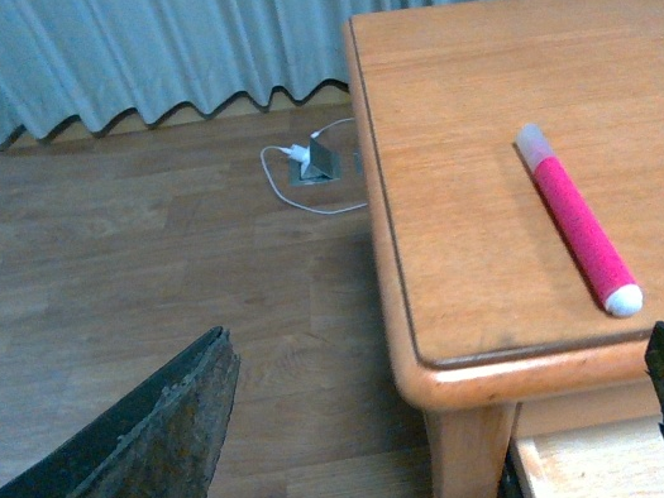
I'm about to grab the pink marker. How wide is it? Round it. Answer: approximately 2cm
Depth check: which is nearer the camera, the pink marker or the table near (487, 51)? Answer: the pink marker
